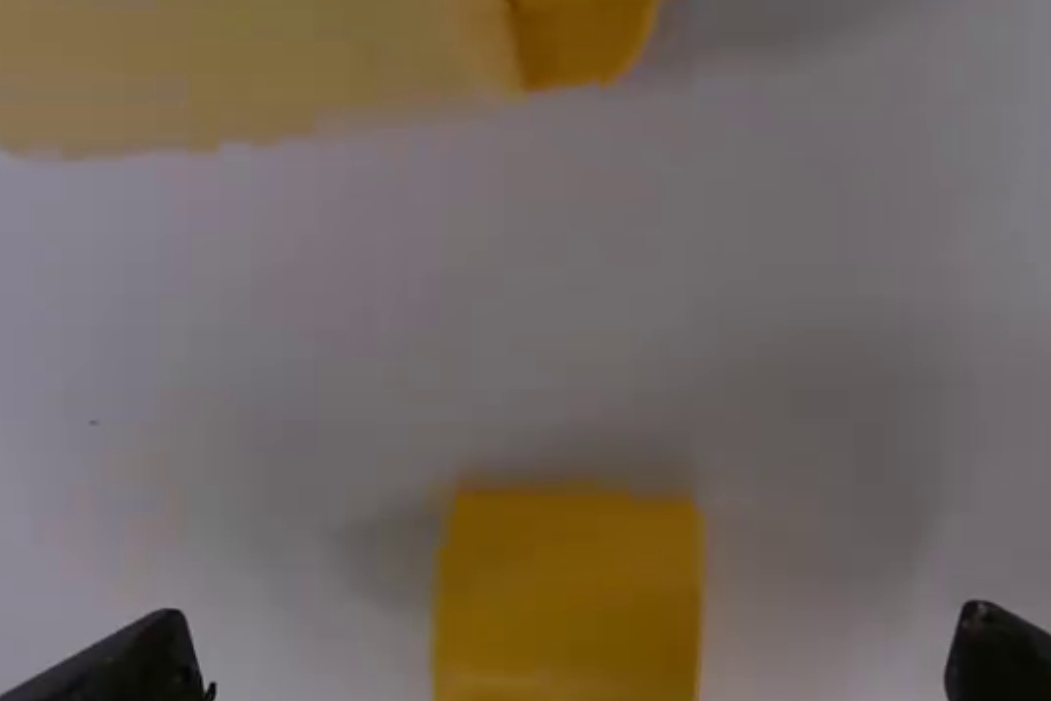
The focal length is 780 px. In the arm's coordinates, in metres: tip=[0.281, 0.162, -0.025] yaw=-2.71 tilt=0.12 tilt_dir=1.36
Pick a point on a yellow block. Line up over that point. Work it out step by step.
Yellow block: pixel (567, 605)
Where the gripper would land: (575, 650)
Gap right in the image ≈ 0.000 m
Gap up in the image ≈ 0.013 m
Image right, in the arm's axes = (cos(yaw), sin(yaw)) = (cos(-2.71), sin(-2.71)) = (-0.908, -0.418)
Image up, in the arm's axes = (-sin(yaw), cos(yaw)) = (0.418, -0.908)
Move = gap right × image right + gap up × image up = 0.000 × (-0.908, -0.418) + 0.013 × (0.418, -0.908) = (0.005, -0.012) m
Goal = tip + move = (0.281, 0.162) + (0.005, -0.012) = (0.286, 0.150) m
Distance to move = √(0.005² + (-0.012)²) = 0.013 m
Lined up already (within 0.02 m)? 0.013 < 0.02, so yes
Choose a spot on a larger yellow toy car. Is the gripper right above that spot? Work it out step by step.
Larger yellow toy car: pixel (253, 12)
Where the gripper would land: (575, 650)
Gap right in the image ≈ -0.016 m
Gap up in the image ≈ 0.073 m
Image right, in the arm's axes = (cos(yaw), sin(yaw)) = (cos(-2.71), sin(-2.71)) = (-0.908, -0.418)
Image up, in the arm's axes = (-sin(yaw), cos(yaw)) = (0.418, -0.908)
Move = gap right × image right + gap up × image up = -0.016 × (-0.908, -0.418) + 0.073 × (0.418, -0.908) = (0.045, -0.060) m
Goal = tip + move = (0.281, 0.162) + (0.045, -0.060) = (0.326, 0.102) m
Distance to move = √(0.045² + (-0.060)²) = 0.075 m
Lined up (within 0.02 m)? 0.075 ≥ 0.02, so no
